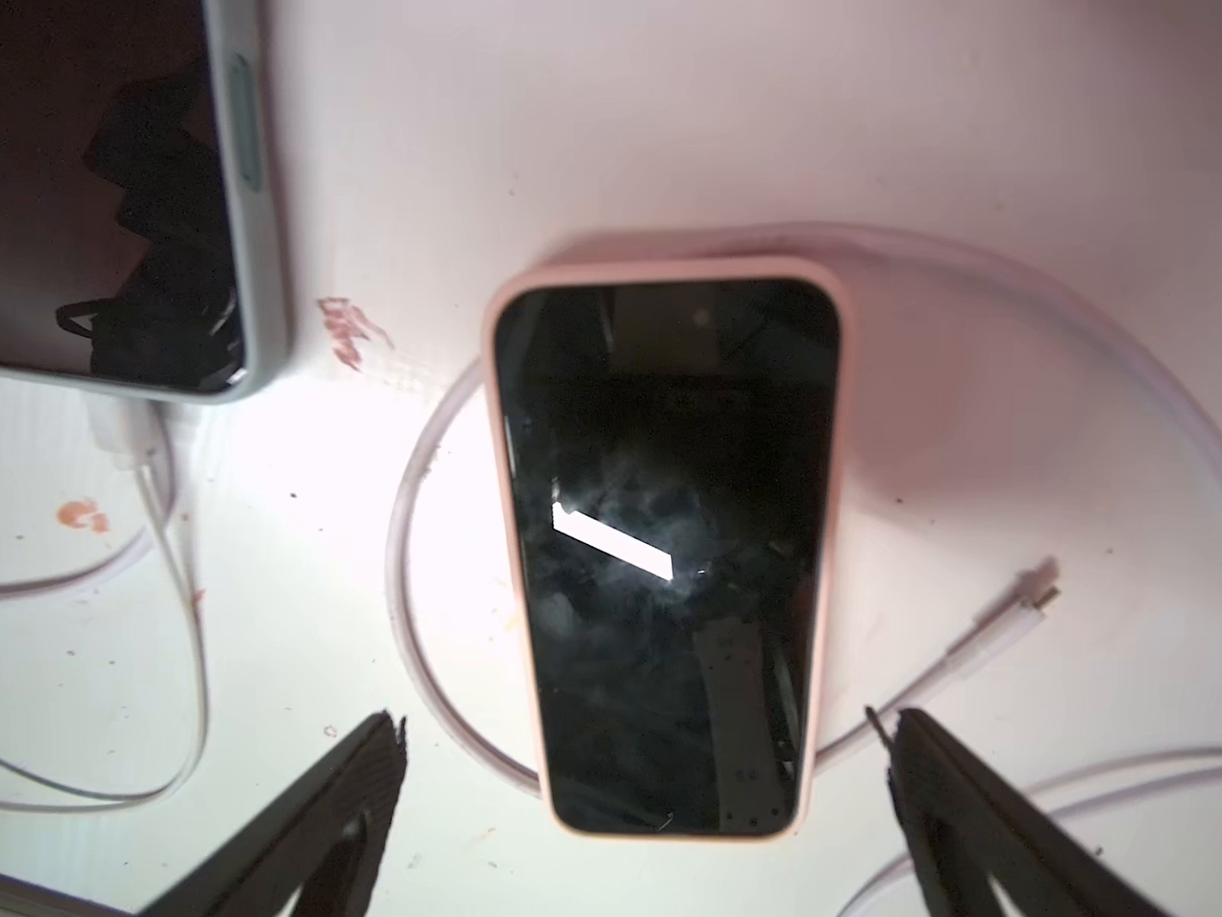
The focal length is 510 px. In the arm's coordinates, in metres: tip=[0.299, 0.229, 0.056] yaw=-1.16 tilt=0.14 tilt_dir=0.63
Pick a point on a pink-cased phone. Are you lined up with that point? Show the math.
Pink-cased phone: pixel (667, 555)
Spot straight below the gripper: (645, 622)
Offset right in the image ≈ 0.005 m
Offset up in the image ≈ 0.017 m
Image right, in the arm's axes = (cos(yaw), sin(yaw)) = (cos(-1.16), sin(-1.16)) = (0.399, -0.917)
Image up, in the arm's axes = (-sin(yaw), cos(yaw)) = (0.917, 0.399)
Move = offset right · image right + offset up · image up = 0.005 · (0.399, -0.917) + 0.017 · (0.917, 0.399) = (0.018, 0.002) m
Target = tip + move = (0.299, 0.229) + (0.018, 0.002) = (0.317, 0.231) m
Distance to move = √(0.018² + 0.002²) = 0.018 m
Lined up (within 0.02 m)? 0.018 < 0.02, so yes
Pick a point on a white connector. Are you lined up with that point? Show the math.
White connector: pixel (121, 433)
Spot straight below the gripper: (645, 622)
Offset right in the image ≈ -0.119 m
Offset up in the image ≈ 0.044 m
Image right, in the arm's axes = (cos(yaw), sin(yaw)) = (cos(-1.16), sin(-1.16)) = (0.399, -0.917)
Image up, in the arm's axes = (-sin(yaw), cos(yaw)) = (0.917, 0.399)
Move = offset right · image right + offset up · image up = -0.119 · (0.399, -0.917) + 0.044 · (0.917, 0.399) = (-0.007, 0.127) m
Target = tip + move = (0.299, 0.229) + (-0.007, 0.127) = (0.292, 0.356) m
Distance to move = √((-0.007)² + 0.127²) = 0.127 m
Lined up (within 0.02 m)? 0.127 ≥ 0.02, so no
